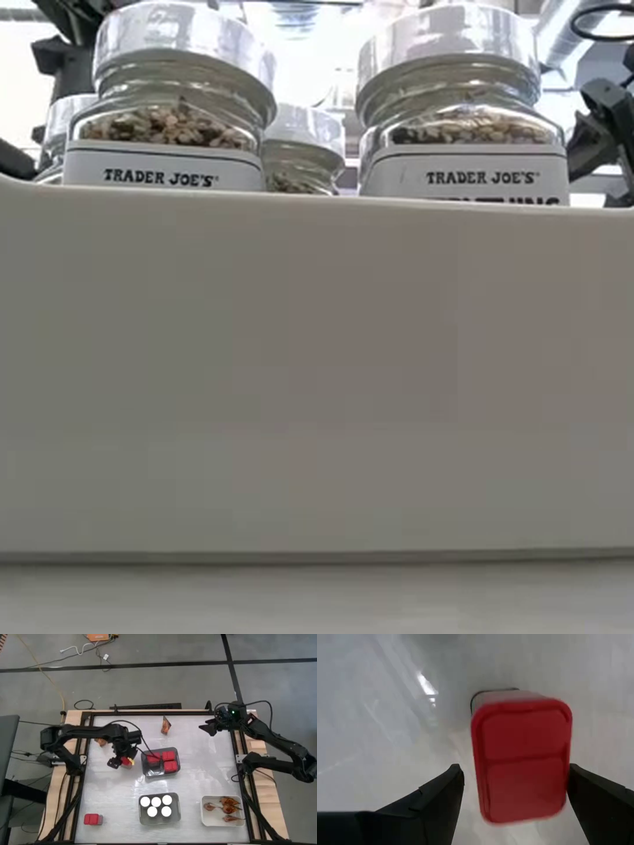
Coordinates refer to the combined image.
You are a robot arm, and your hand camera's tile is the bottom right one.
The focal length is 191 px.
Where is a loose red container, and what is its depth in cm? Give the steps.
Location: (521, 760)
Endpoints: (474, 756), (569, 756)
Span in pixels = 569 - 474 = 95 px
True span ≈ 4.6 cm
Distance = focal length × true span / span in pixels = 191 × 4.6 / 95 = 9.2 cm
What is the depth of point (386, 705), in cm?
14.8
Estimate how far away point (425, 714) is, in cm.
15.5
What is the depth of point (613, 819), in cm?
6.8
